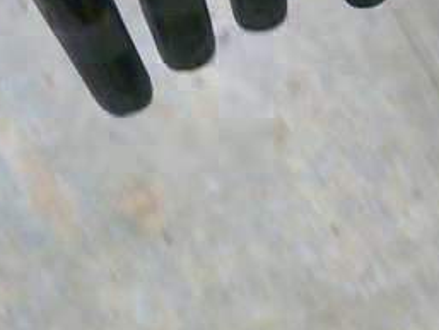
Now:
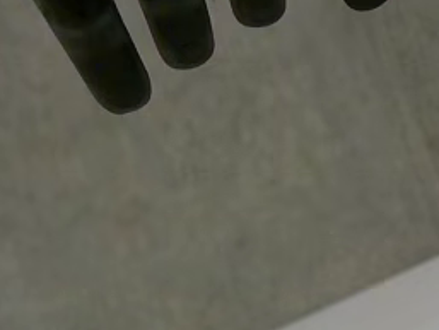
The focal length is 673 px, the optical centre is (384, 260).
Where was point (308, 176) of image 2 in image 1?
out of view
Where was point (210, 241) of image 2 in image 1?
out of view
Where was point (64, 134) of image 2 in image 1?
out of view
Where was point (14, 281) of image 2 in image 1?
out of view
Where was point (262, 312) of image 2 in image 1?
out of view
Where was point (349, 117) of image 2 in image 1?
out of view
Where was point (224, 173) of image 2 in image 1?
out of view
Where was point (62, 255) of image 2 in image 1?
out of view
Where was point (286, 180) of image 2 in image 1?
out of view
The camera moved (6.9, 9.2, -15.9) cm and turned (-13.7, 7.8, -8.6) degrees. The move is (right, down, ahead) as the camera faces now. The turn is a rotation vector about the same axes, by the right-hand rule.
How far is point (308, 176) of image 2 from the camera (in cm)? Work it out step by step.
Same point in image 1: out of view, so can't triangulate
Depth ≈ 68.6 cm
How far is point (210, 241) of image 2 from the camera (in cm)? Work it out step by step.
Same point in image 1: out of view, so can't triangulate
Depth ≈ 67.6 cm
